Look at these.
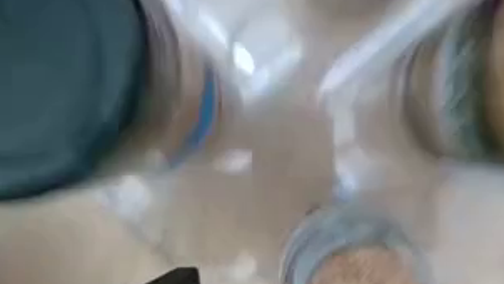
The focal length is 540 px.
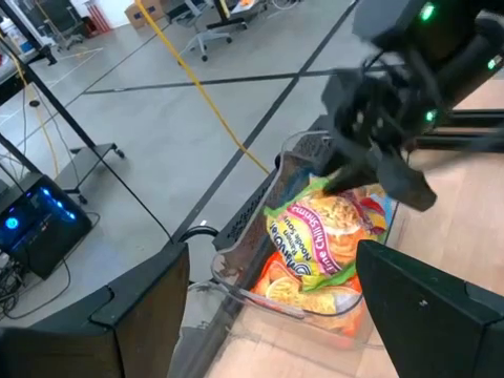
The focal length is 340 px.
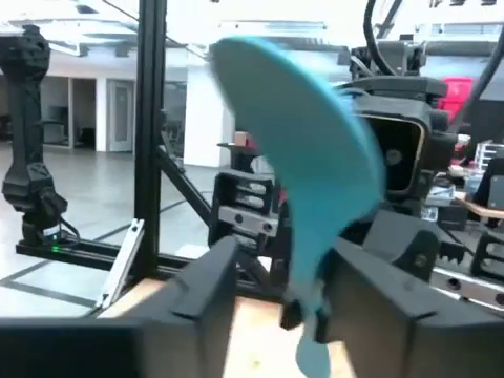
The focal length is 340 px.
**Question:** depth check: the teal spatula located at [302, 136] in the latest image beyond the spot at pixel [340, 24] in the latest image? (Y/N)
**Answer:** N

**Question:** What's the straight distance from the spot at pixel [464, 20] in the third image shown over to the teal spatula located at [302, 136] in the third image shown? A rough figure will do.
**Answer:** My estimate is 4845 mm.

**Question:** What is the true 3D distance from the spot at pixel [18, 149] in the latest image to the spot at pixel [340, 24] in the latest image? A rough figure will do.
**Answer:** Close to 4456 mm.

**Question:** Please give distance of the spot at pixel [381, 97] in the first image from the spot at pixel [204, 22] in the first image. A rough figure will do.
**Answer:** 64 mm or so.

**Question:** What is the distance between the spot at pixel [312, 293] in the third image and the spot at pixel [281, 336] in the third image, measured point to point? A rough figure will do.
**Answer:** roughly 398 mm

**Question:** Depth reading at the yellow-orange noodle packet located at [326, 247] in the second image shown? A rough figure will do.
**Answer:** Roughly 358 mm from the viewpoint.

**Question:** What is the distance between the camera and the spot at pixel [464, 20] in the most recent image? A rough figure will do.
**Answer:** That's 3839 mm.

